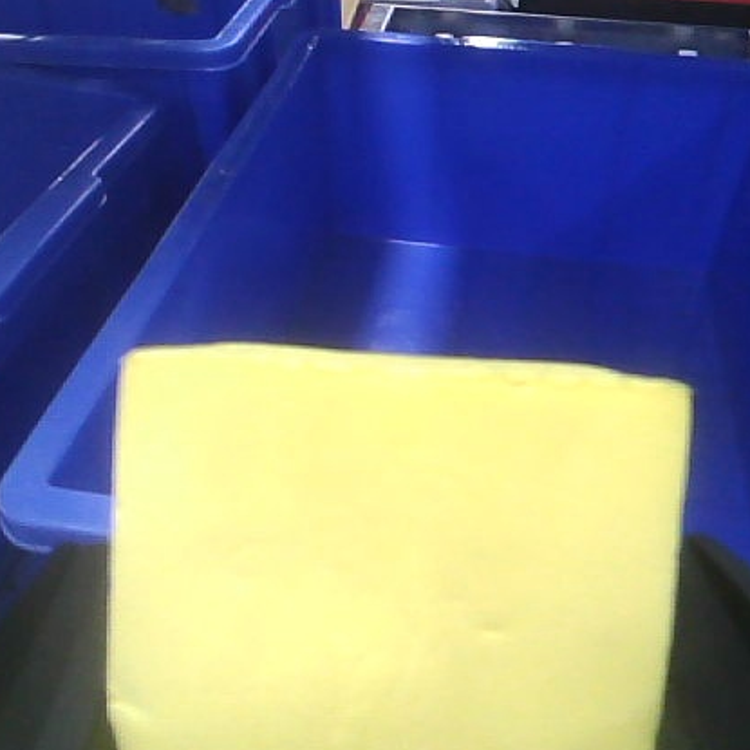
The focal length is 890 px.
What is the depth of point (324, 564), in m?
0.08
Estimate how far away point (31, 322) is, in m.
0.45
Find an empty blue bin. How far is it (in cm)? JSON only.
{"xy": [562, 226], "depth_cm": 71.0}
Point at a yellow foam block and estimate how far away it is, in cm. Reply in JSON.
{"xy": [389, 588], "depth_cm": 8.4}
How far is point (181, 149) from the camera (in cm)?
59.6
